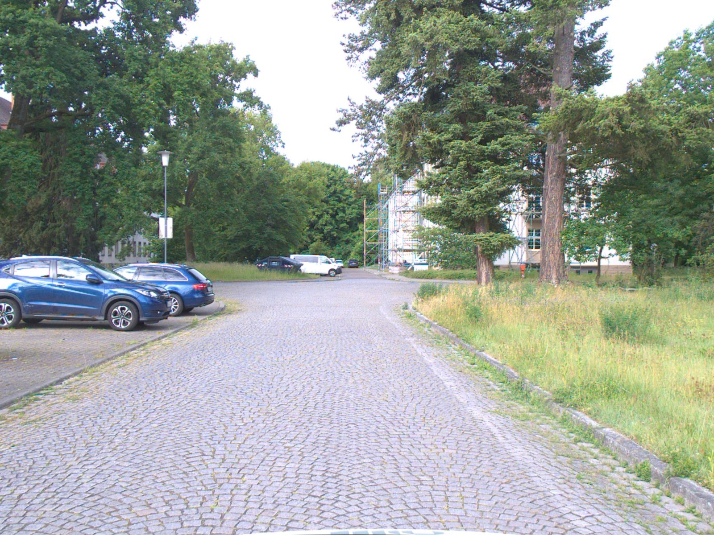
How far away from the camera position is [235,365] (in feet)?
34.2

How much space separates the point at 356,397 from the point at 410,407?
2.31 feet

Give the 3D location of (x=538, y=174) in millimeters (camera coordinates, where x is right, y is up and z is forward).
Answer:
(8249, 4006, 32738)

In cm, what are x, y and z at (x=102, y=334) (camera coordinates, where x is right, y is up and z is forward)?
(-551, -137, 1555)

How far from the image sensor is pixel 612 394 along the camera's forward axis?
7.54 m

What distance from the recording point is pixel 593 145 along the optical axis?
81.2 ft

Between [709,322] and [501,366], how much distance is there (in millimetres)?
6044

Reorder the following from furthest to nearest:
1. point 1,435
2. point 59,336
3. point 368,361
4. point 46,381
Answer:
point 59,336
point 368,361
point 46,381
point 1,435

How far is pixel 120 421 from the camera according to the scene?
6961 millimetres

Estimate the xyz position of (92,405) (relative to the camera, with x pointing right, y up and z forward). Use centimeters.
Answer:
(-289, -143, 784)

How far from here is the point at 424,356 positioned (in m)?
12.1

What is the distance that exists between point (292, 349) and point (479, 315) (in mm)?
4348

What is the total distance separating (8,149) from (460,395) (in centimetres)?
3055

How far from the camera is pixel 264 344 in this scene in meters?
13.0

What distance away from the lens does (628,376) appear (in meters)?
7.80

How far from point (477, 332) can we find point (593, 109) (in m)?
11.6

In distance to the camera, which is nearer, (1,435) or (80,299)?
(1,435)

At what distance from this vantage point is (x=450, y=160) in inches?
1096

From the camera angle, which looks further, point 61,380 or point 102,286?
point 102,286

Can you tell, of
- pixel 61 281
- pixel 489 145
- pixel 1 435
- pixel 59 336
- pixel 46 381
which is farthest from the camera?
pixel 489 145

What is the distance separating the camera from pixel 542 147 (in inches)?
1228

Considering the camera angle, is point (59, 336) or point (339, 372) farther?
point (59, 336)

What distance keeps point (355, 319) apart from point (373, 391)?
1057cm
